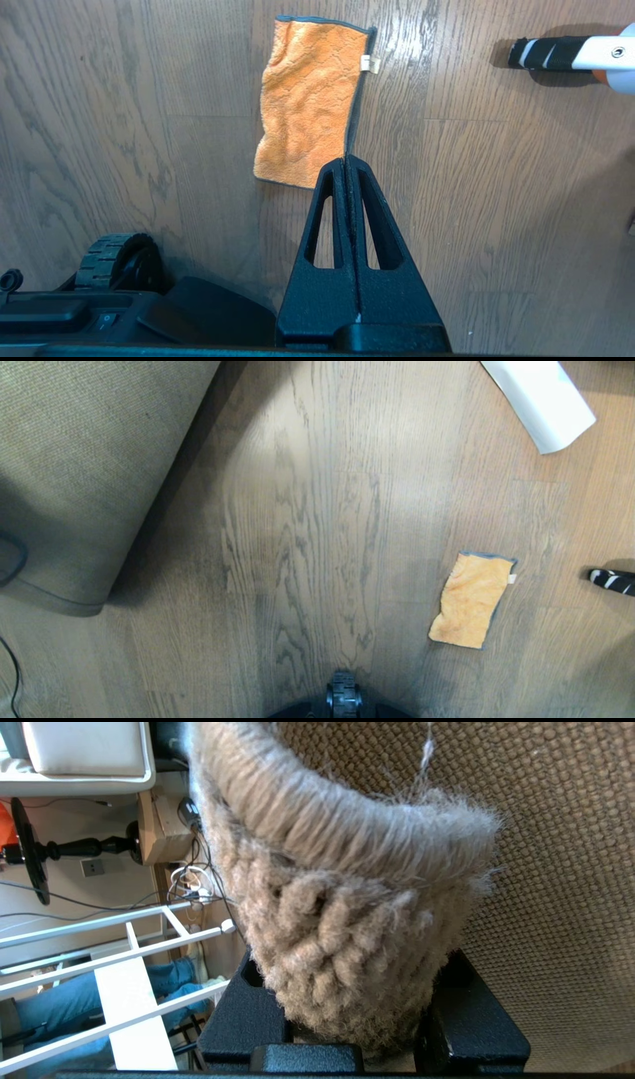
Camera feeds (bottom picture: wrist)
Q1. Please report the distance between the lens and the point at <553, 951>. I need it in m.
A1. Approx. 0.134 m

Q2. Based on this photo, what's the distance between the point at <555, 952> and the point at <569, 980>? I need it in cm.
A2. Approx. 1.8 cm

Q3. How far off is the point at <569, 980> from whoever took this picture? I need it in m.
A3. Approx. 0.139 m

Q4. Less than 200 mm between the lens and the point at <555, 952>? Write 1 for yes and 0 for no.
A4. 1

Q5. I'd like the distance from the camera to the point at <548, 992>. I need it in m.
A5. Approx. 0.143 m

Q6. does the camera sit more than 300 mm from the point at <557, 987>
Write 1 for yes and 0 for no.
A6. 0

